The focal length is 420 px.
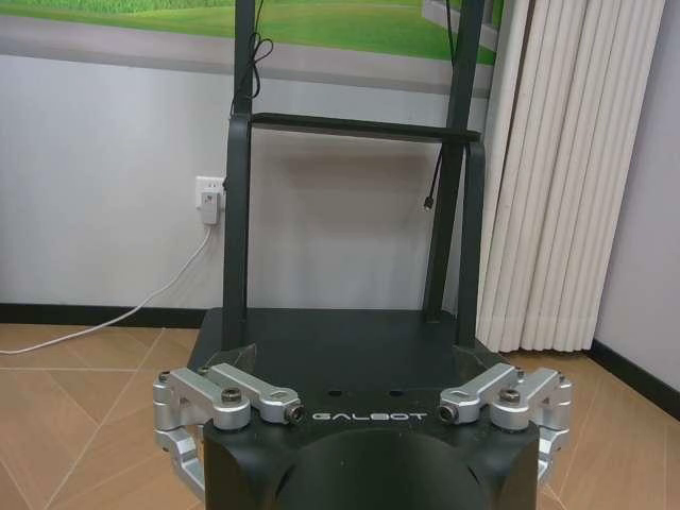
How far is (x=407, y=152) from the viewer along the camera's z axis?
1128 millimetres

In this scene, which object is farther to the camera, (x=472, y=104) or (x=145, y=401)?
(x=472, y=104)

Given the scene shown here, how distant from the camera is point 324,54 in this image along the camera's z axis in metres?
1.040

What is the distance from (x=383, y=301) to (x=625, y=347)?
2.139 feet

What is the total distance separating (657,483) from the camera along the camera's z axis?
74.4cm

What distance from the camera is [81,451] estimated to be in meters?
0.707

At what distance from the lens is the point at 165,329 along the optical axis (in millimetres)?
1167

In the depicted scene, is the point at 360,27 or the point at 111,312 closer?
the point at 360,27

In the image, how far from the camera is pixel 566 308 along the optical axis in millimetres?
1137

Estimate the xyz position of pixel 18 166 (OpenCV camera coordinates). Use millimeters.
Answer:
(-793, -230, 1031)

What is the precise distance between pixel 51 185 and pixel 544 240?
1.277 metres

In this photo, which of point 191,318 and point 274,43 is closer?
point 274,43

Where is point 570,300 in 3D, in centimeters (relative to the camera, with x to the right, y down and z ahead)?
(63.9, 11.5, 113.1)

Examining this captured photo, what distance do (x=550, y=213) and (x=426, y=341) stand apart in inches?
18.22

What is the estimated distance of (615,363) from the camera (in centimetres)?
111.6

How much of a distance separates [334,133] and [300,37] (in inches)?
11.72

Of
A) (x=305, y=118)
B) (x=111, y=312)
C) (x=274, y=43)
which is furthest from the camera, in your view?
(x=111, y=312)

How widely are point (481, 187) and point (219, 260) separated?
70.3 centimetres

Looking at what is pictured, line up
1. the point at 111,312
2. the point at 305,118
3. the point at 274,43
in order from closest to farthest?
the point at 305,118 < the point at 274,43 < the point at 111,312

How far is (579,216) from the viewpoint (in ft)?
3.531

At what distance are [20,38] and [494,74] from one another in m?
1.134

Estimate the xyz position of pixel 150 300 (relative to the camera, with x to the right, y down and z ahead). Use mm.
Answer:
(-516, 117, 1155)

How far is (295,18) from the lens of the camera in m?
1.012
